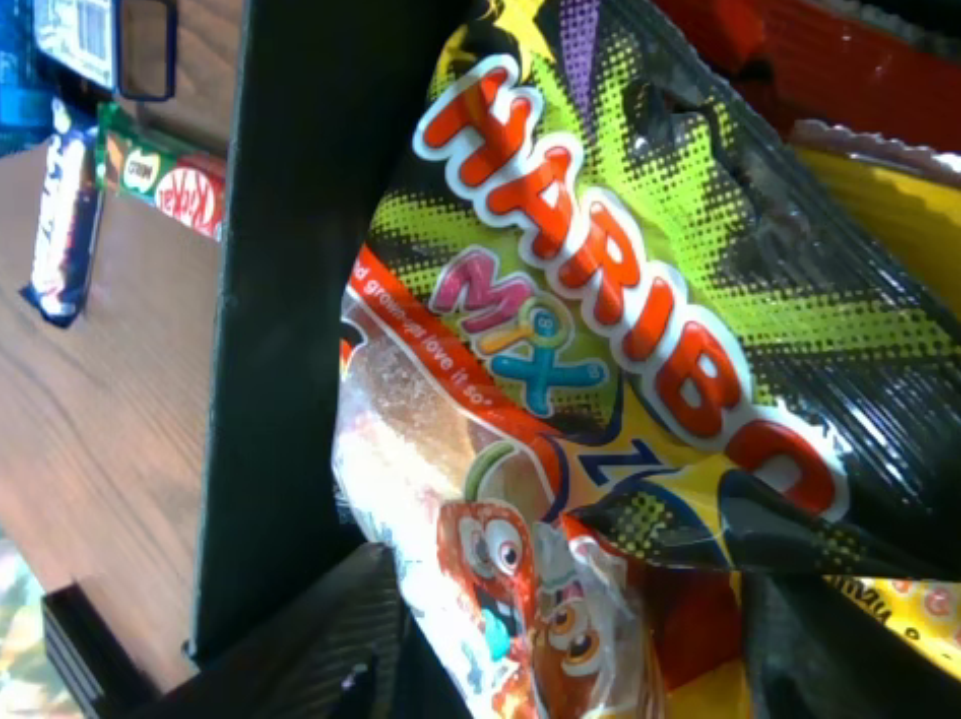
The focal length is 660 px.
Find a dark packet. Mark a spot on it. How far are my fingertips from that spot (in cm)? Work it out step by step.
Where the fingertips would meet: at (559, 592), depth ≈ 9.5 cm
Dark packet: at (53, 291), depth ≈ 35.4 cm
Ahead = object depth - fingertip depth = 35.4 - 9.5 = 25.9 cm
Right of the fingertips ≈ -27.4 cm
Down from the fingertips ≈ -6.7 cm
Straight-line distance = √(ahead² + right² + down²) = √(25.9² + (-27.4)² + (-6.7)²) = 38.3 cm
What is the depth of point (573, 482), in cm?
9.3
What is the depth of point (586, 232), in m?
0.105
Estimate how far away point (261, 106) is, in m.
0.107
